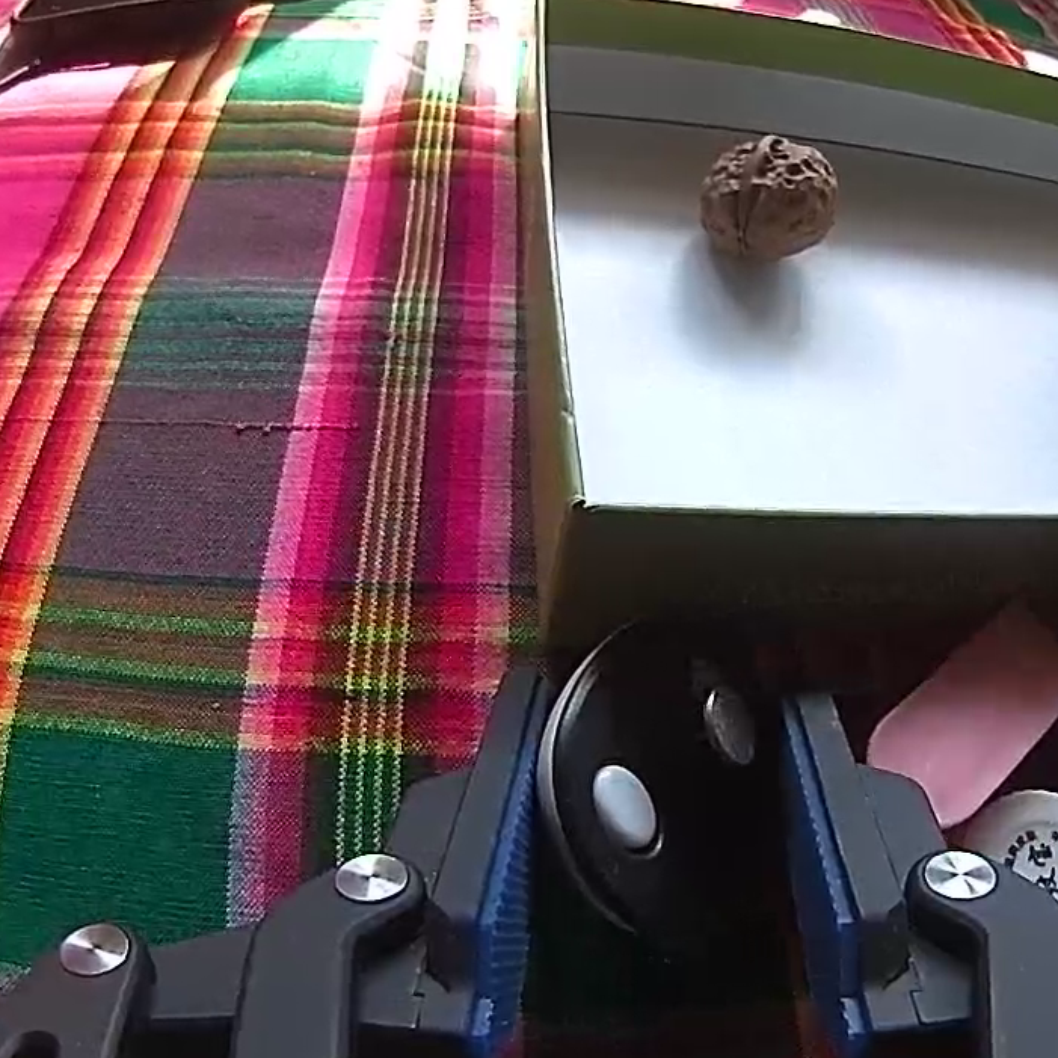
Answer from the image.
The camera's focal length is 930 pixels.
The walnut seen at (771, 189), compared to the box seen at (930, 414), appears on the left side in the image.
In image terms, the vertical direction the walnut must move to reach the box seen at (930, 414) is down.
